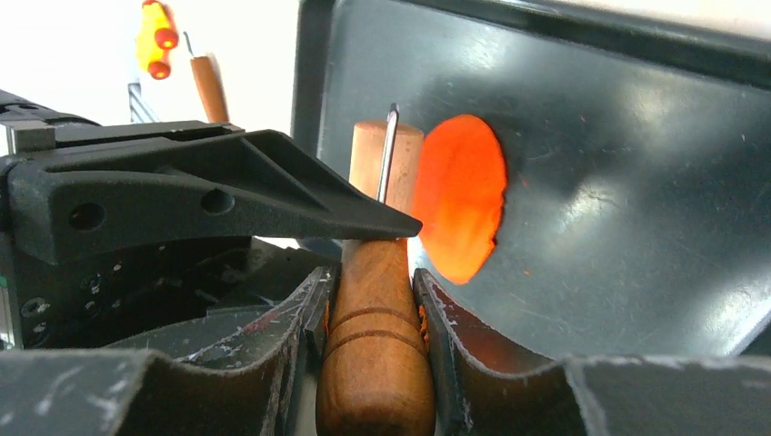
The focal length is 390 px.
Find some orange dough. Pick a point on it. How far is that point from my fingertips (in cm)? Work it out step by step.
Where the fingertips would meet: pixel (375, 275), depth ≈ 14.9 cm
Orange dough: pixel (461, 170), depth ≈ 25.5 cm
Forward = object depth - fingertip depth = 25.5 - 14.9 = 10.6 cm
Right of the fingertips ≈ 5.3 cm
Down from the fingertips ≈ -5.3 cm
Total distance = sqrt(forward^2 + right^2 + down^2) = sqrt(10.6^2 + 5.3^2 + (-5.3)^2) = 13.0 cm
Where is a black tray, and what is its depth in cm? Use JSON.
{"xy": [622, 100], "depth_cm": 18.6}
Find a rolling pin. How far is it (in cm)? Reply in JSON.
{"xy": [375, 385], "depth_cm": 7.6}
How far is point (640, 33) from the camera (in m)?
0.16
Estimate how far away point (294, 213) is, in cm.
13.3
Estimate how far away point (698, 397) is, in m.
0.03
